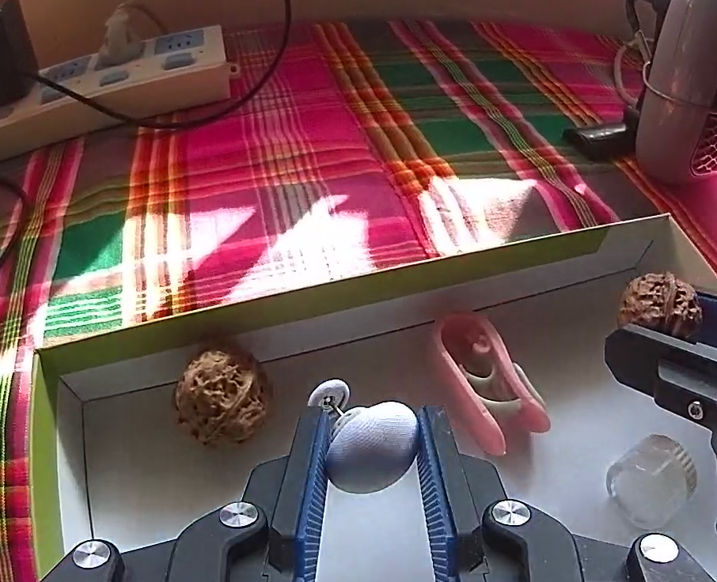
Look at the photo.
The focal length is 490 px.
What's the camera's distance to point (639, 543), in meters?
0.062 meters
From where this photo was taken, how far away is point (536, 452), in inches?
5.8 inches
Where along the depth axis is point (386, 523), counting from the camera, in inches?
5.3 inches
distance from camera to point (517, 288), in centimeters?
17.8 centimeters
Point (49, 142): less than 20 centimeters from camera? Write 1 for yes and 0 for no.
0
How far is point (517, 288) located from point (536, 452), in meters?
0.063 meters
